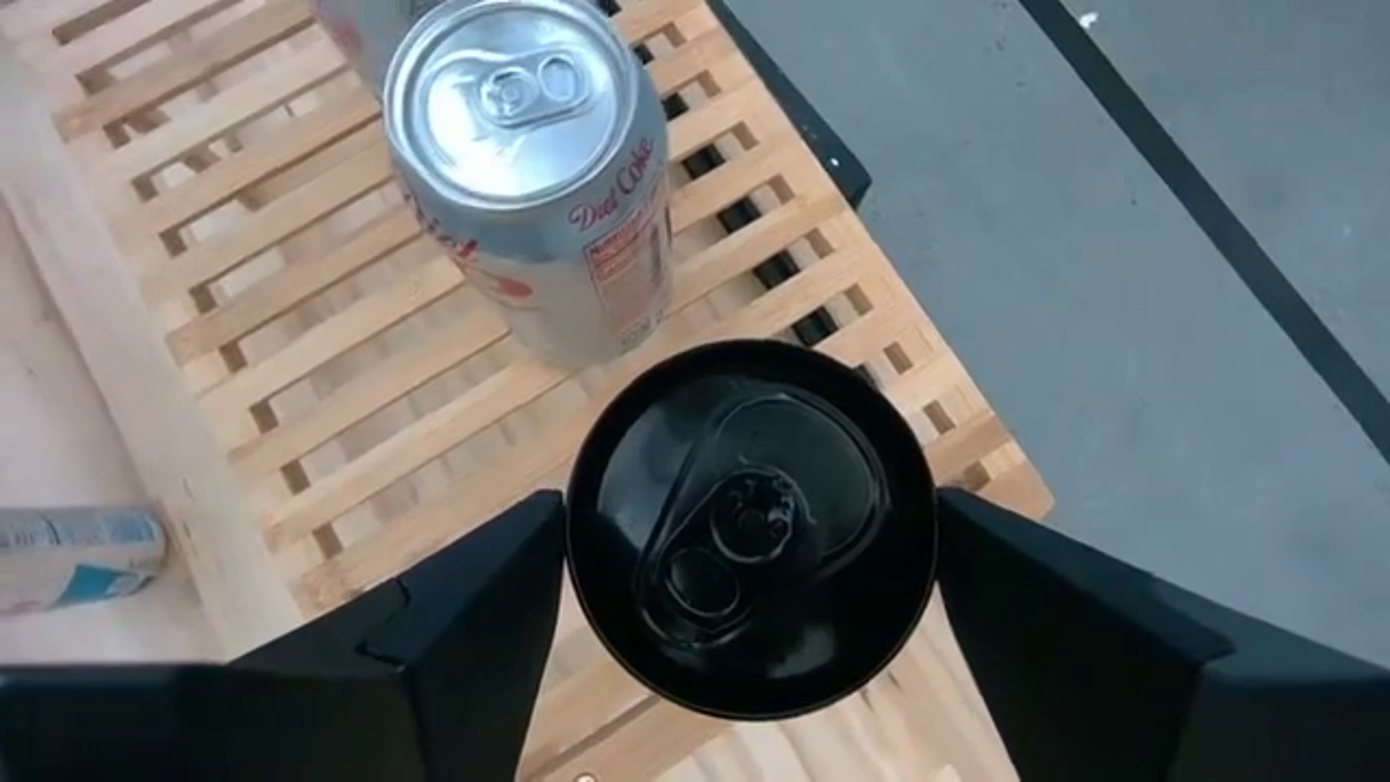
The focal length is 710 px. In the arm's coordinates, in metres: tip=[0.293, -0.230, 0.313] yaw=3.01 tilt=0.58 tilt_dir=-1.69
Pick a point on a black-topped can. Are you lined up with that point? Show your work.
Black-topped can: pixel (748, 533)
Where the gripper would land: (757, 515)
Gap right in the picture ≈ -0.003 m
Gap up in the picture ≈ -0.003 m
Picture right, in the arm's axes = (cos(yaw), sin(yaw)) = (cos(3.01), sin(3.01)) = (-0.991, 0.131)
Picture up, in the arm's axes = (-sin(yaw), cos(yaw)) = (-0.131, -0.991)
Move = gap right · picture right + gap up · picture up = -0.003 · (-0.991, 0.131) + (-0.003) · (-0.131, -0.991) = (0.003, 0.003) m
Goal = tip + move = (0.293, -0.230) + (0.003, 0.003) = (0.296, -0.227) m
Distance to move = √(0.003² + 0.003²) = 0.004 m
Lined up (within 0.02 m)? 0.004 < 0.02, so yes
